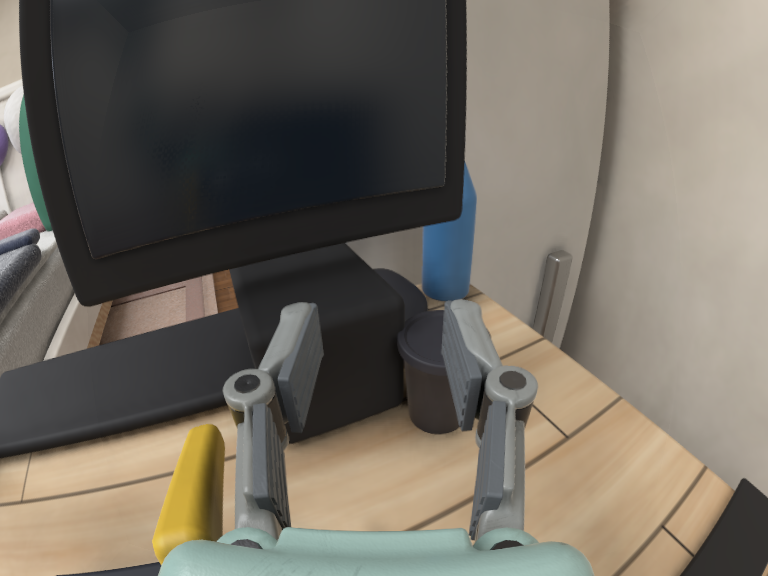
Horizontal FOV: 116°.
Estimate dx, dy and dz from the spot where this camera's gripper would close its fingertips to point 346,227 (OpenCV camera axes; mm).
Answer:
(-29, -71, 167)

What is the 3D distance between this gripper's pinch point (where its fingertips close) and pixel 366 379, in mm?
170

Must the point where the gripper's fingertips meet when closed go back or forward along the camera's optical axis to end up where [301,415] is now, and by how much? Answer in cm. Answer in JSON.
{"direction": "back", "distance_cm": 2.1}

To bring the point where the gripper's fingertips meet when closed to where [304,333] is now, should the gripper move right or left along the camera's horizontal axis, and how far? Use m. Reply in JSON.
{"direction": "left", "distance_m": 0.025}

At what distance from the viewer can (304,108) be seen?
0.237 m

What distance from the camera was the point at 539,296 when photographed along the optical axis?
0.844 meters

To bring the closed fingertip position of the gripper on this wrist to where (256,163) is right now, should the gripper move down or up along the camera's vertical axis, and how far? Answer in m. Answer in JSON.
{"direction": "up", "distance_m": 0.107}

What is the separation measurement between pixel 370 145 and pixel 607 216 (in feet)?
2.751

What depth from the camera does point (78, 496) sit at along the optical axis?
22.1 centimetres

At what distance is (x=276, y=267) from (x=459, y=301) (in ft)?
0.740

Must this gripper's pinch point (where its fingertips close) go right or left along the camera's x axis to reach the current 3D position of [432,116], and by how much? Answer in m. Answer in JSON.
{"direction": "right", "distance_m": 0.040}

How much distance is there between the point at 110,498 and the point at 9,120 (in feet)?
8.347

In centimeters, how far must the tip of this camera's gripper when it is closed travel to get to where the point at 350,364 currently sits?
15.3

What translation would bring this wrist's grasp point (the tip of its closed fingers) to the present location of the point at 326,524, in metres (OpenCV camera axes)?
(-0.041, 0.149, 0.100)

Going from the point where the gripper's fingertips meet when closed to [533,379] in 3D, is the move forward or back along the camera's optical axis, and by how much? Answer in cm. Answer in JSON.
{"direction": "back", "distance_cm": 3.7}

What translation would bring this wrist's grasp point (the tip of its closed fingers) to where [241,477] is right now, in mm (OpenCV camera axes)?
(-33, 24, -56)

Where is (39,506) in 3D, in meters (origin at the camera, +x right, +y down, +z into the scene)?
(-0.313, 0.199, 0.199)

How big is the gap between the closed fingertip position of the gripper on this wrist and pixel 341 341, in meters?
0.137

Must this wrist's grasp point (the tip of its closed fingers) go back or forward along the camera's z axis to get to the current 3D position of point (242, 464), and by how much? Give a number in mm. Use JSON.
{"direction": "back", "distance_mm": 52}

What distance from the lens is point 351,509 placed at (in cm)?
24.6
